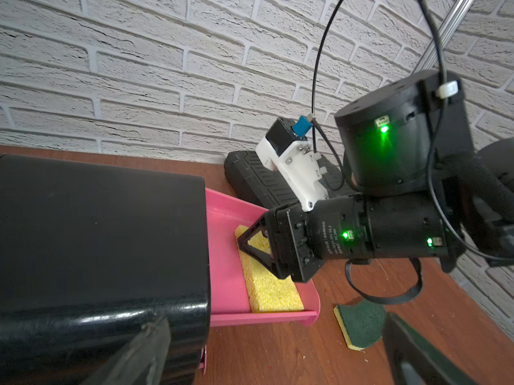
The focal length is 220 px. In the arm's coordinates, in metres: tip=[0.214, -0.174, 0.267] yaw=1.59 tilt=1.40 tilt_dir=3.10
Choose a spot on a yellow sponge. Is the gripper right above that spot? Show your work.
Yellow sponge: at (273, 293)
Where the gripper would land: (236, 384)
Gap right in the image: about 0.046 m
Gap up in the image: about 0.108 m
Image right, in the arm's axes = (cos(yaw), sin(yaw)) = (cos(1.59), sin(1.59)) = (-0.019, 1.000)
Image up, in the arm's axes = (-sin(yaw), cos(yaw)) = (-1.000, -0.019)
Move = gap right * image right + gap up * image up = 0.046 * (-0.019, 1.000) + 0.108 * (-1.000, -0.019) = (-0.109, 0.044) m
New position = tip + move = (0.214, -0.174) + (-0.109, 0.044) = (0.105, -0.130) m
Distance to move = sqrt((-0.109)^2 + 0.044^2) = 0.118 m
Lined up (within 0.02 m)? 0.118 >= 0.02, so no
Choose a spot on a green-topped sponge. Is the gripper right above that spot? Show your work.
Green-topped sponge: at (361, 318)
Where the gripper would land: (236, 384)
Gap right in the image: about 0.240 m
Gap up in the image: about 0.144 m
Image right, in the arm's axes = (cos(yaw), sin(yaw)) = (cos(1.59), sin(1.59)) = (-0.019, 1.000)
Image up, in the arm's axes = (-sin(yaw), cos(yaw)) = (-1.000, -0.019)
Move = gap right * image right + gap up * image up = 0.240 * (-0.019, 1.000) + 0.144 * (-1.000, -0.019) = (-0.149, 0.237) m
New position = tip + move = (0.214, -0.174) + (-0.149, 0.237) = (0.065, 0.063) m
Distance to move = sqrt((-0.149)^2 + 0.237^2) = 0.280 m
Lined up (within 0.02 m)? 0.280 >= 0.02, so no
